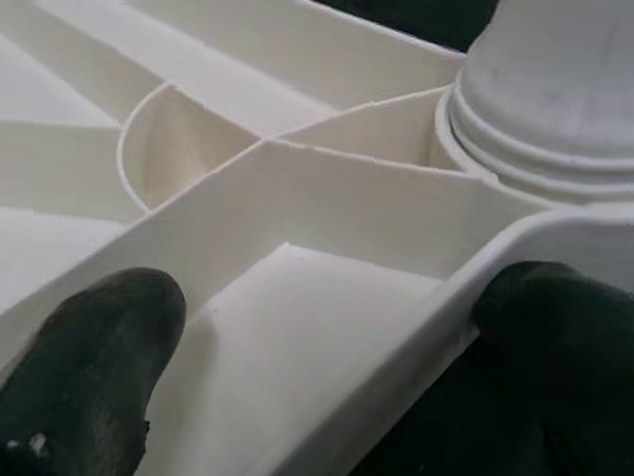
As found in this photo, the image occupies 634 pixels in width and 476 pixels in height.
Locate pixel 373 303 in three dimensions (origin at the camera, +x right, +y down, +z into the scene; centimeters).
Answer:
(1.3, 1.5, 12.2)

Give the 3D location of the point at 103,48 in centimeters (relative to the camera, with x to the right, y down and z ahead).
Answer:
(-8.0, -7.0, 19.5)

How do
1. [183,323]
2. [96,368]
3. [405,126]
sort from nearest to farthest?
[96,368], [183,323], [405,126]

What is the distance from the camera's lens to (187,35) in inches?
8.57

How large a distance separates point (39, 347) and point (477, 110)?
0.083 m

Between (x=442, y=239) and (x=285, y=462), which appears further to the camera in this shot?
(x=442, y=239)

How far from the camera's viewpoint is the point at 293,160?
125 millimetres

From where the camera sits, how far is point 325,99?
0.181 m

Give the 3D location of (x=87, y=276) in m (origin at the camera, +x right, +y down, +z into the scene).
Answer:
(-0.048, 0.008, 0.109)

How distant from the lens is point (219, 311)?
0.130 meters

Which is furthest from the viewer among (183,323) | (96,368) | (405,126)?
(405,126)

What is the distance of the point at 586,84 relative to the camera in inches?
3.45

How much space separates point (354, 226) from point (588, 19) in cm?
6.2

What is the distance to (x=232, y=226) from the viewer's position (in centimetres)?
12.8

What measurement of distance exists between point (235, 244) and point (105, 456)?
0.232 ft

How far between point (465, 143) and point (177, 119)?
88mm

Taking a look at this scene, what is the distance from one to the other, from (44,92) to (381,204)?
0.154 meters

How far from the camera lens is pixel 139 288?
0.083 meters

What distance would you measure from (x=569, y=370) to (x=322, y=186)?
67mm

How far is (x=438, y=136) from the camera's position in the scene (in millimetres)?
113

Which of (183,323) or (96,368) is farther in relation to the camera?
(183,323)

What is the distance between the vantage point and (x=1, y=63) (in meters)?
0.221

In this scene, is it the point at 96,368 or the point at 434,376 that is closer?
the point at 96,368
